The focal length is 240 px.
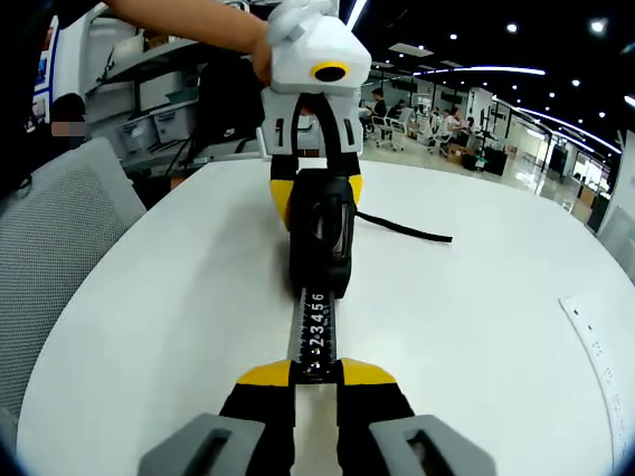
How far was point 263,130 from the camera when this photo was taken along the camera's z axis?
0.185m

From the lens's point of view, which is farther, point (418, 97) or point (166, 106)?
point (418, 97)

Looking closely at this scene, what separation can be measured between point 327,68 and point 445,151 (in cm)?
502.1

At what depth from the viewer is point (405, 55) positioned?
4.215 metres

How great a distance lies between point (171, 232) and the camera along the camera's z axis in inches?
10.06

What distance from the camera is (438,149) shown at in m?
4.274

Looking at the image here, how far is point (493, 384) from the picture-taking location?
0.359 feet

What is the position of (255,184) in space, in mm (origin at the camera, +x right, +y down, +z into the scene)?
(-104, -89, 381)

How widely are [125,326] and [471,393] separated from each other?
26.9 centimetres

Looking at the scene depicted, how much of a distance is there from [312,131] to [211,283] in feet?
3.434

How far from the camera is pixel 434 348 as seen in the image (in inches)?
5.64

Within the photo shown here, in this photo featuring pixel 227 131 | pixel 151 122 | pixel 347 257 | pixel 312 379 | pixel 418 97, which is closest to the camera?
pixel 312 379

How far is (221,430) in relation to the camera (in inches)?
1.87

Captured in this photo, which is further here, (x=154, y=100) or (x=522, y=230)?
(x=154, y=100)

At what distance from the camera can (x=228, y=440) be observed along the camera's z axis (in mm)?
43

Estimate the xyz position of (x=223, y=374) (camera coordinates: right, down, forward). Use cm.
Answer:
(-6.0, 8.6, 12.4)

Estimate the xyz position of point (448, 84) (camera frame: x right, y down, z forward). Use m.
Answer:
(3.237, -3.886, 4.307)

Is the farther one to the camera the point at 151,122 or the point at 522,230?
the point at 151,122

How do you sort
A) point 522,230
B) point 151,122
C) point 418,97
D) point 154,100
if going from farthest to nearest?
1. point 418,97
2. point 154,100
3. point 151,122
4. point 522,230

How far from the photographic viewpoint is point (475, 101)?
13.192ft

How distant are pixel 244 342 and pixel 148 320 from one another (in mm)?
89

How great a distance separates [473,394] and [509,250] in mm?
231

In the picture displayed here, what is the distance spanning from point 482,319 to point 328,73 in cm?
23.5
